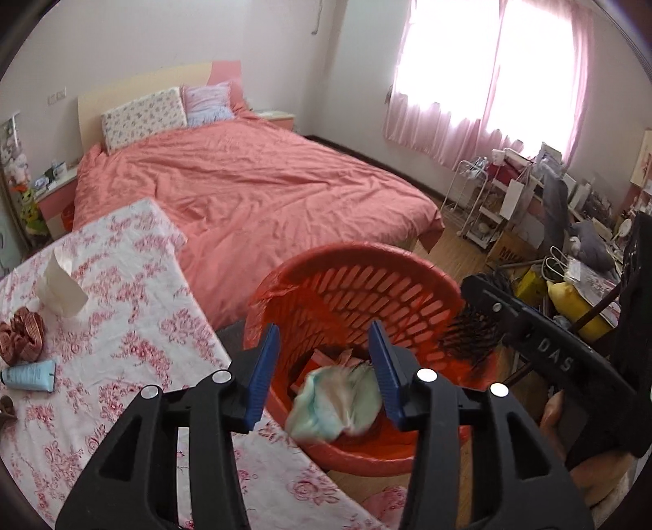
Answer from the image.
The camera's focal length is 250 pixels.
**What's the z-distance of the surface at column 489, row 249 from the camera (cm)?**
Approximately 173 centimetres.

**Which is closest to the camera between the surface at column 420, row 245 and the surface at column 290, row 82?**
The surface at column 420, row 245.

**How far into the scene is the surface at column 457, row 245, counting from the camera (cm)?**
Approximately 175 centimetres.

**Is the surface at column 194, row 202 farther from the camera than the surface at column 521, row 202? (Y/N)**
N.

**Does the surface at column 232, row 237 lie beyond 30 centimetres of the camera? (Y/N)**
Y.

